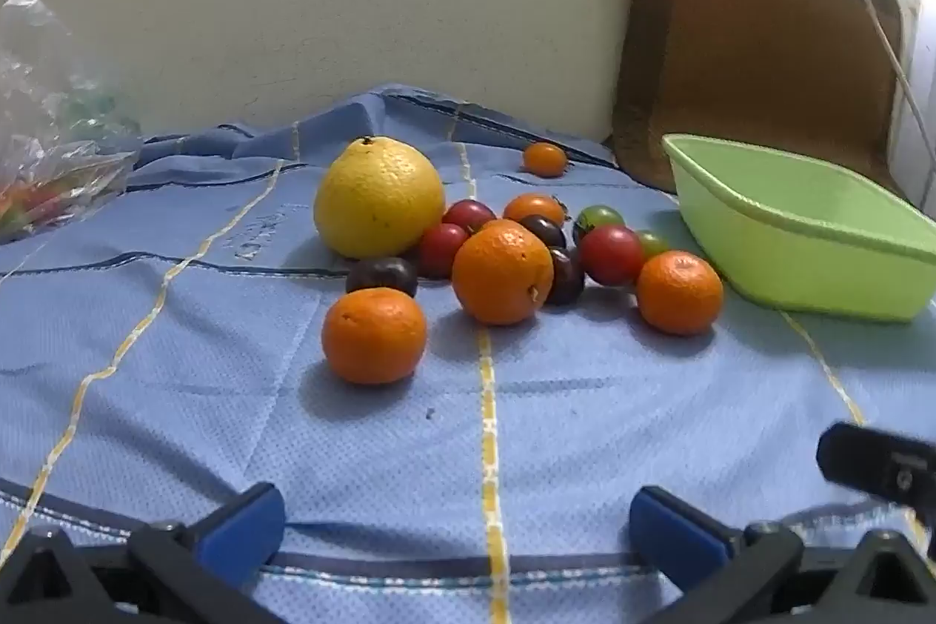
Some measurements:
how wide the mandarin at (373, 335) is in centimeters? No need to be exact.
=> 4cm
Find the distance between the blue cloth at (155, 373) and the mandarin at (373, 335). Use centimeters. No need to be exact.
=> 9cm
